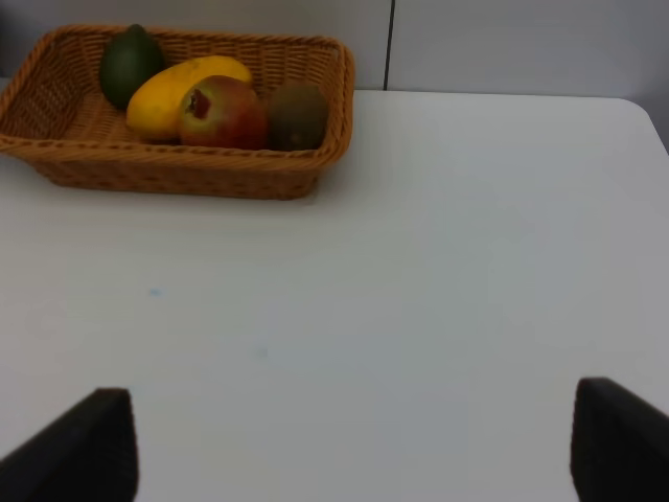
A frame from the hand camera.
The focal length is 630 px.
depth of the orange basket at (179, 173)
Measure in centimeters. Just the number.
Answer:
52.3
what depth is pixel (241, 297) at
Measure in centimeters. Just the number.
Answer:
48.2
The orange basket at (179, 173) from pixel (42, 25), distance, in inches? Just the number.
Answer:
10.5
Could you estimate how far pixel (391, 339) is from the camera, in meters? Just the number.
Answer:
0.459
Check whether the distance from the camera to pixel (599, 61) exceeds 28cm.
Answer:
Yep.
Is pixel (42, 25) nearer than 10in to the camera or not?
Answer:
Nope.
